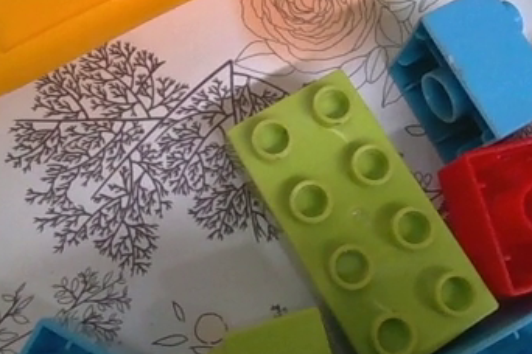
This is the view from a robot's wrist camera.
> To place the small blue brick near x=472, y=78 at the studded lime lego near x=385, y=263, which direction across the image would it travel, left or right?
Left.
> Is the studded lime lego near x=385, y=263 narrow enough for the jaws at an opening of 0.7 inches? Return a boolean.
False
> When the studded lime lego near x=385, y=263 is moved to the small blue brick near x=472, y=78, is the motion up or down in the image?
Up.
